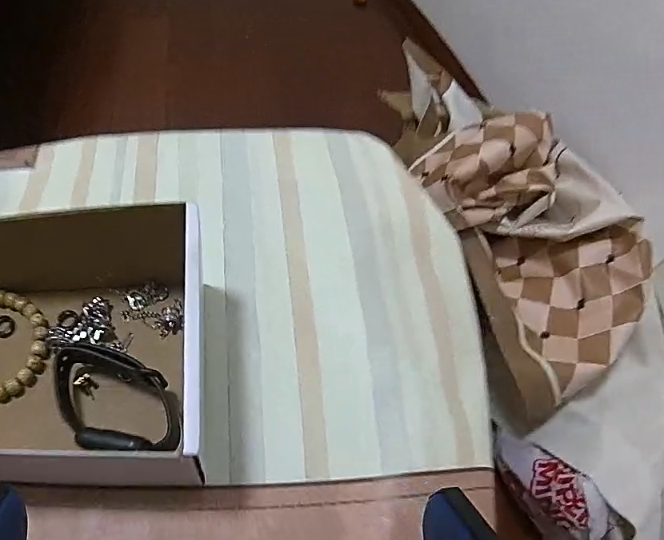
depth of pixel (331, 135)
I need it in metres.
0.37
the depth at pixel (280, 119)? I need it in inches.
42
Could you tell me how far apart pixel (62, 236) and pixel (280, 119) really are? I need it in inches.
35
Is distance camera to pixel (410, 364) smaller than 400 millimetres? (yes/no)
yes
